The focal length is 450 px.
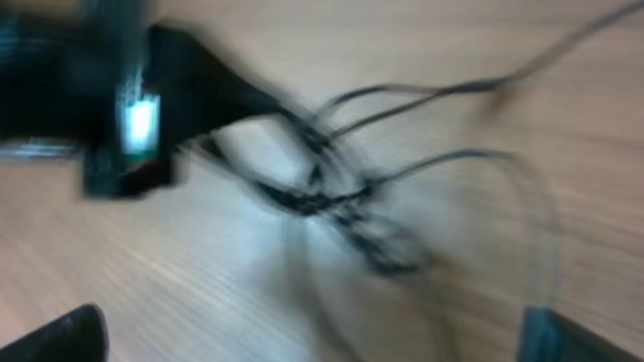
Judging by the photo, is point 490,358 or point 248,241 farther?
point 248,241

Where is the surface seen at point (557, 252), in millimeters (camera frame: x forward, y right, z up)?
(258, 134, -41)

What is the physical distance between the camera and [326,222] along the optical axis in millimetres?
330

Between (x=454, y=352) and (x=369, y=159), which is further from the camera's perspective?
(x=369, y=159)

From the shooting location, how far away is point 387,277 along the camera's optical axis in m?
0.290

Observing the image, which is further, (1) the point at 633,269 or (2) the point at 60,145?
(1) the point at 633,269

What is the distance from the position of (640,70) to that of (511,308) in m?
0.184

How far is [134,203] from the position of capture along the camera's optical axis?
16.74 inches

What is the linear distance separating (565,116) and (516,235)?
3.65 inches

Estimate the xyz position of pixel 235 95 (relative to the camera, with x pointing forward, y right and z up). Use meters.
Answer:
(0.208, -0.040, 0.040)

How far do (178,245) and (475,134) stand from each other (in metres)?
0.250

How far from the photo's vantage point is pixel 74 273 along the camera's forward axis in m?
0.409

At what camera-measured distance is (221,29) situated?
53.1 cm

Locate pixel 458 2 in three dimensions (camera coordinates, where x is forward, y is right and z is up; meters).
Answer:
(0.396, 0.122, 0.160)

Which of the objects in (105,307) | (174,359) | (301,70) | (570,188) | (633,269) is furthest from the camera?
(301,70)

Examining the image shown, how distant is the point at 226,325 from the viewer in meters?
0.319

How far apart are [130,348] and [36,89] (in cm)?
24.5

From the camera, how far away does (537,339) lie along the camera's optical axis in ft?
0.299

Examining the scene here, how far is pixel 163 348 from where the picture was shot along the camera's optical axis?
32.9 cm

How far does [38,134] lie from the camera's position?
169mm

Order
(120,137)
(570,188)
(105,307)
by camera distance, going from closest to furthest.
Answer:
(120,137)
(570,188)
(105,307)

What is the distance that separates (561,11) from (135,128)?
0.331 meters

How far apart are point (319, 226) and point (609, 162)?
191 millimetres
